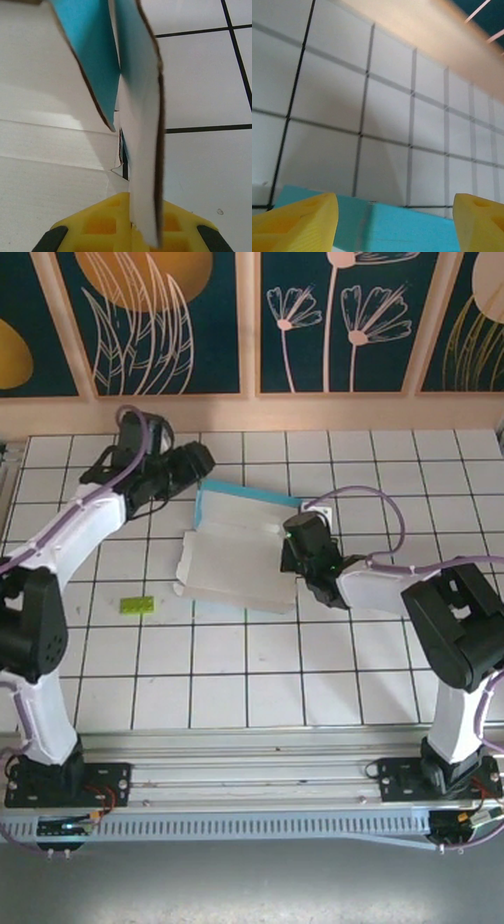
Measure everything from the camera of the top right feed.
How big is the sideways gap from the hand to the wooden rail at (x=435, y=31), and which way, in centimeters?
right: 7.3
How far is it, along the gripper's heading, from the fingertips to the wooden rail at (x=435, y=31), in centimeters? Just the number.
33.7
